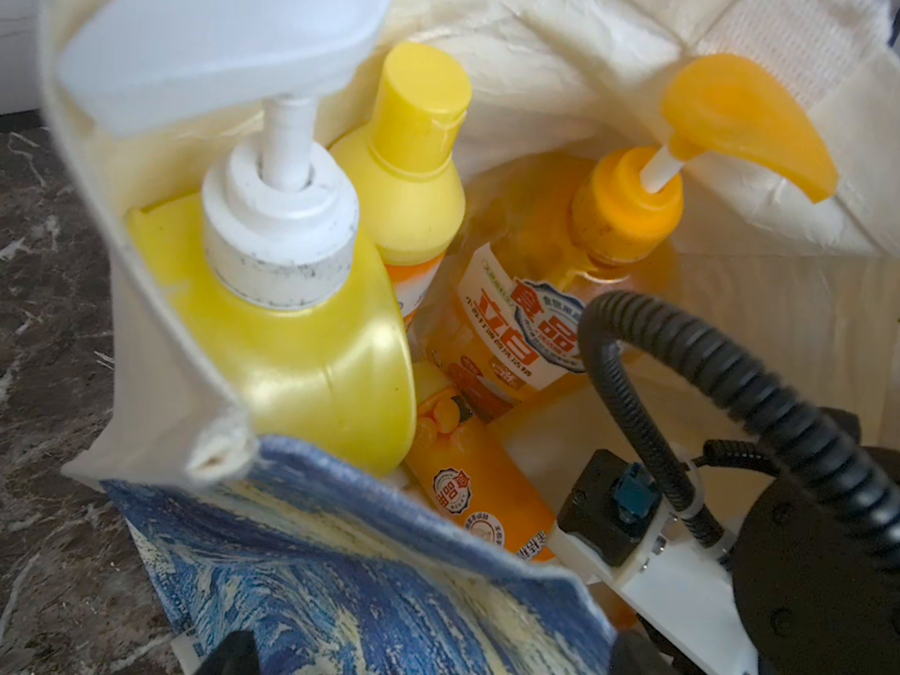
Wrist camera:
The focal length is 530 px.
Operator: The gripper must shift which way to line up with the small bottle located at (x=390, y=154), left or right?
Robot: left
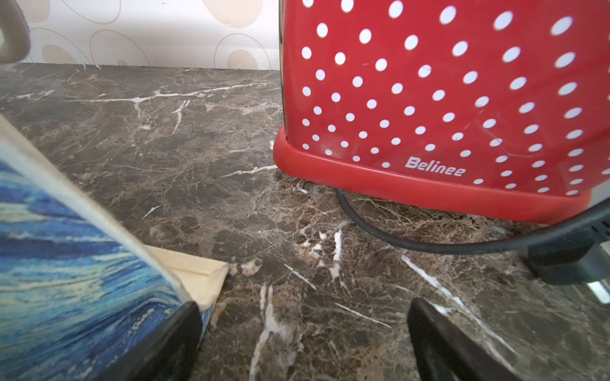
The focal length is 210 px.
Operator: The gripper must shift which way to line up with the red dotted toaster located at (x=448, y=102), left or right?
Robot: right
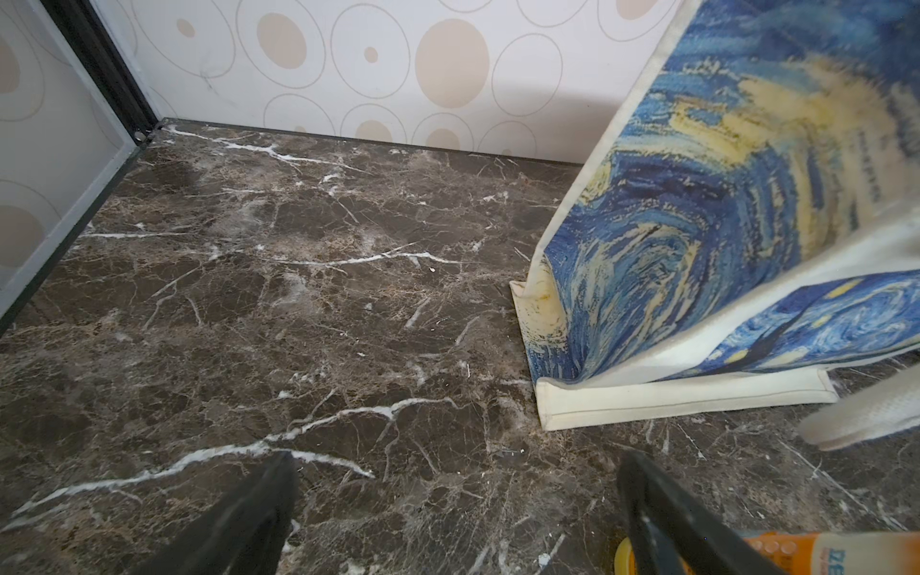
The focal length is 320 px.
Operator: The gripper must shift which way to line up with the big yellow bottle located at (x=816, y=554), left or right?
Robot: right
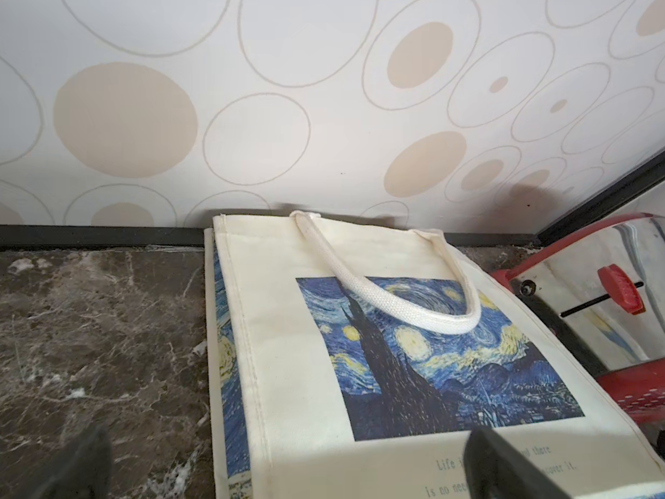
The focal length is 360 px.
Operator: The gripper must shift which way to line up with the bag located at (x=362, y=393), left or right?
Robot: right
